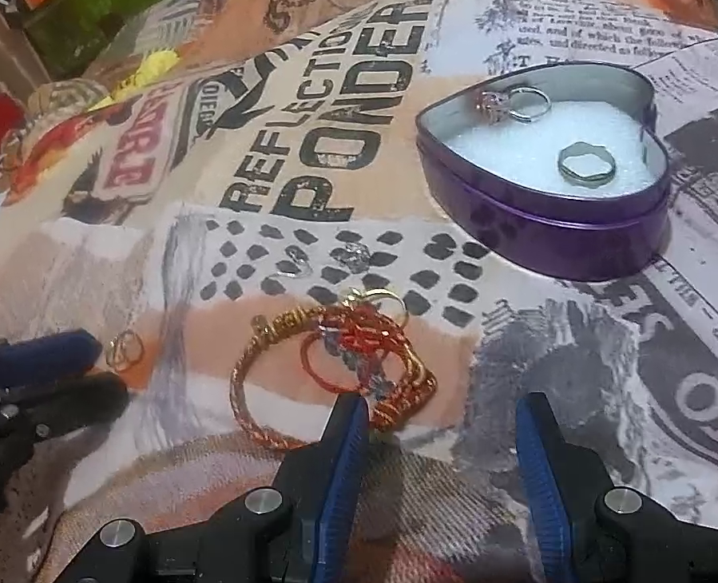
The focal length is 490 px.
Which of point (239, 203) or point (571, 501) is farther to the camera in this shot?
point (239, 203)

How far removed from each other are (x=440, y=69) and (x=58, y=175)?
316 mm

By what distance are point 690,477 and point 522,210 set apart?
3.75 inches

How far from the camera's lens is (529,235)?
0.152m

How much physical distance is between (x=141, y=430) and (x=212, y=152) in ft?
0.546

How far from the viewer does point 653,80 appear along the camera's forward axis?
21.0cm

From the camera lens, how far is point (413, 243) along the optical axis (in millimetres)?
190

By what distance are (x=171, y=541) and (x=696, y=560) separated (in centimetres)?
8.3

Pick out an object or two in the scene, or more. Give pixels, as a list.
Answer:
- plain silver band (586, 163)
- stone-set ring (514, 103)

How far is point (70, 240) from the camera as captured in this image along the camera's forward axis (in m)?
0.278

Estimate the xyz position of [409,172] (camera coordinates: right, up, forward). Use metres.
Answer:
(0.022, 0.054, 0.218)

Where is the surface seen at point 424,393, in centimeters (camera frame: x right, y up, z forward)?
(1.9, -3.1, 14.6)

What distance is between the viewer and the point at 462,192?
0.171 metres

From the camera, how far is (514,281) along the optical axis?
0.164 meters

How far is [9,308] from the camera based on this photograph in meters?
0.268

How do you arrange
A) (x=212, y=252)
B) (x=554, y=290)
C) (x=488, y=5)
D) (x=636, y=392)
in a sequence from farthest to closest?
(x=488, y=5) > (x=212, y=252) > (x=554, y=290) > (x=636, y=392)

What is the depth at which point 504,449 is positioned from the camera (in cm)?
12.1

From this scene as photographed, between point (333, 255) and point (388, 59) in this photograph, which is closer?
point (333, 255)
